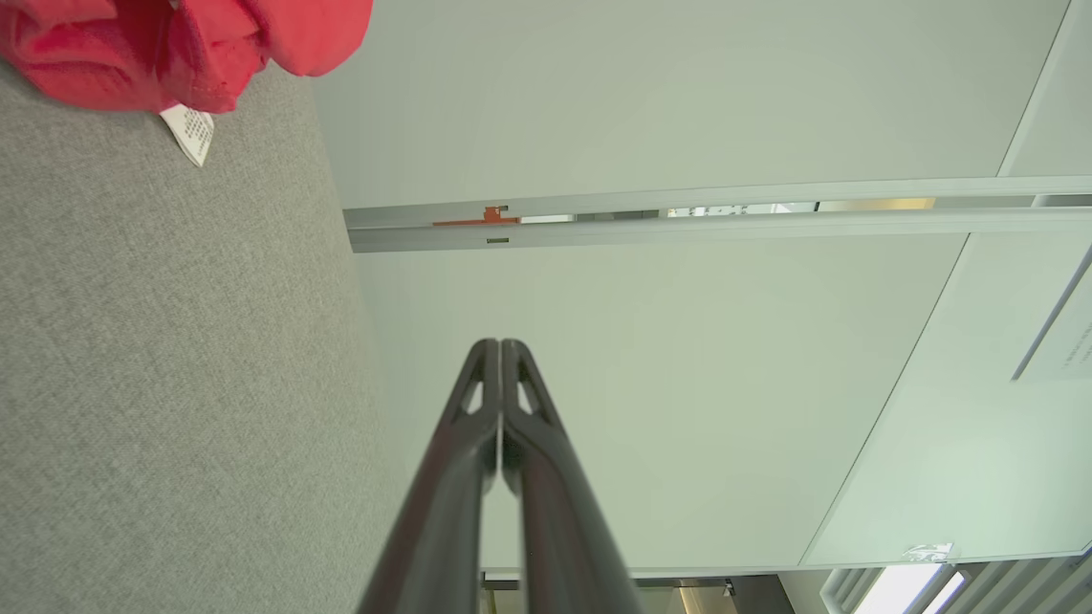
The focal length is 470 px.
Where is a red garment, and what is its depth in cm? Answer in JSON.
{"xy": [112, 54], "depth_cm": 13.4}
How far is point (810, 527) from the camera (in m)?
1.072
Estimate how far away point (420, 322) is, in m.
0.821
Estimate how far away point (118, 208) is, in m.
0.168
